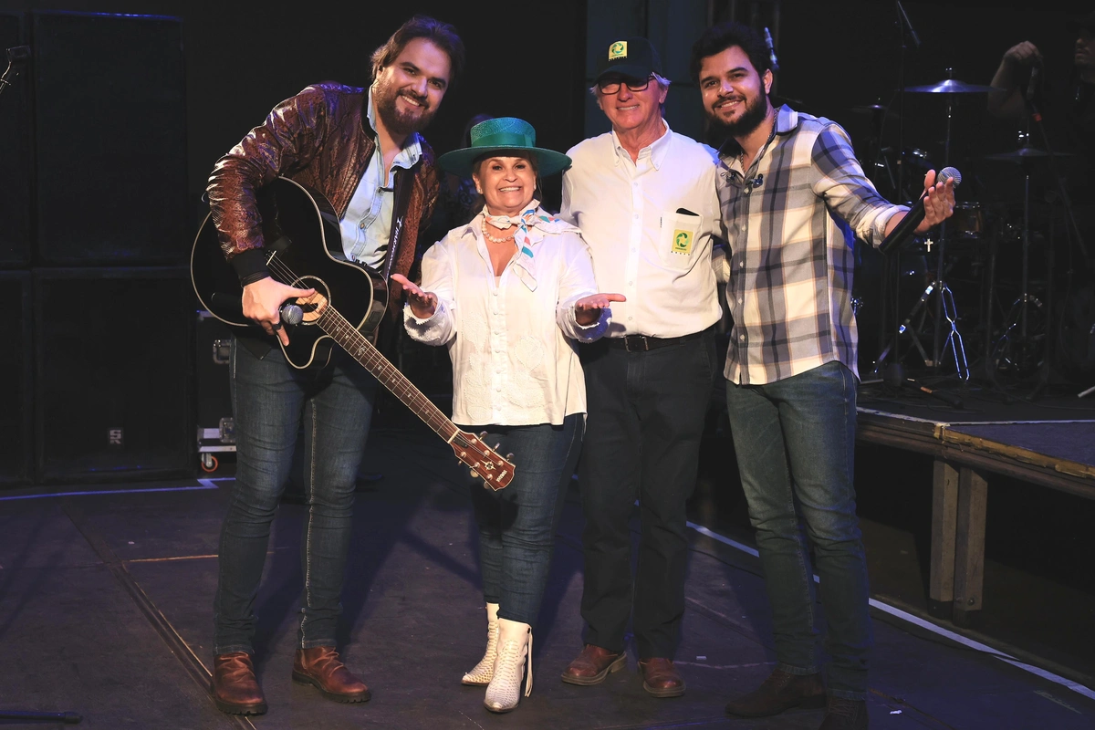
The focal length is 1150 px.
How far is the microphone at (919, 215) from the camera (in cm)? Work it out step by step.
Opposite edges: (957, 169), (880, 250)
Actual size parallel to the image plane ≈ 26.8 cm
Apparent size = √((957 − 880)² + (250 − 169)²) = 112 px
Depth = focal length × actual size / apparent size = 1150 × 26.8 / 112 = 275.2 cm
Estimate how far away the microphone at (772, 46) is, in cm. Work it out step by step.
Opposite edges: (765, 26), (776, 71)
Actual size parallel to the image plane ≈ 13.3 cm
Apparent size = √((776 − 765)² + (71 − 26)²) = 46 px
Depth = focal length × actual size / apparent size = 1150 × 13.3 / 46 = 332.5 cm
